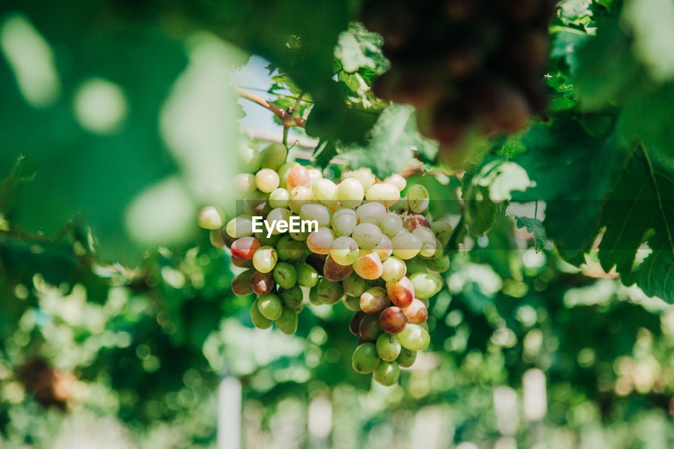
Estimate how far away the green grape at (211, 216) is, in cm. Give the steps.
Edge pixels: (197, 218), (225, 218)
Real size ≈ 2.1 cm
Size in pixels = 225 - 197 = 28 px
Focal length ≈ 960 px
Distance from the camera = focal length × real size / size in pixels = 960 × 2.1 / 28 = 72.0 cm
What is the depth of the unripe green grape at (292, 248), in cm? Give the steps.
Edge pixels: (275, 248), (304, 248)
Real size ≈ 2.2 cm
Size in pixels = 304 - 275 = 29 px
Distance from the camera = focal length × real size / size in pixels = 960 × 2.2 / 29 = 72.8 cm
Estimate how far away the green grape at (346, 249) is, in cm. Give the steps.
Edge pixels: (344, 236), (344, 265)
Real size ≈ 2.1 cm
Size in pixels = 265 - 236 = 29 px
Distance from the camera = focal length × real size / size in pixels = 960 × 2.1 / 29 = 69.5 cm
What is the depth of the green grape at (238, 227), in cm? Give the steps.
Edge pixels: (225, 227), (252, 227)
Real size ≈ 2.0 cm
Size in pixels = 252 - 225 = 27 px
Distance from the camera = focal length × real size / size in pixels = 960 × 2.0 / 27 = 71.1 cm
